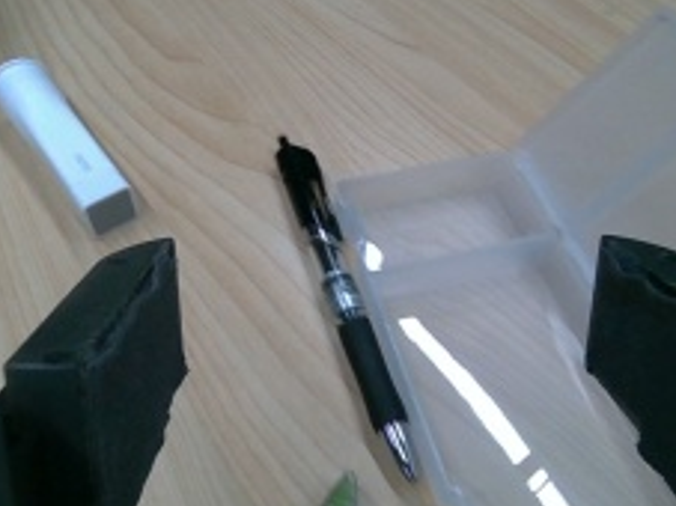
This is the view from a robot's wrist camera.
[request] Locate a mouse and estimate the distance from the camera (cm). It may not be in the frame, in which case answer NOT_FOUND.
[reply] NOT_FOUND
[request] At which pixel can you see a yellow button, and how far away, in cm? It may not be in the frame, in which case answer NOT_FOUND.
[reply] NOT_FOUND
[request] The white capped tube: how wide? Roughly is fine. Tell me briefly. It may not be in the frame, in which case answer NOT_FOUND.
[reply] Something like 2 centimeters.
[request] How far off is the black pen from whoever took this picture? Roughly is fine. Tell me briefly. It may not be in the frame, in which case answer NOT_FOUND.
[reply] Depth: 22 centimeters.
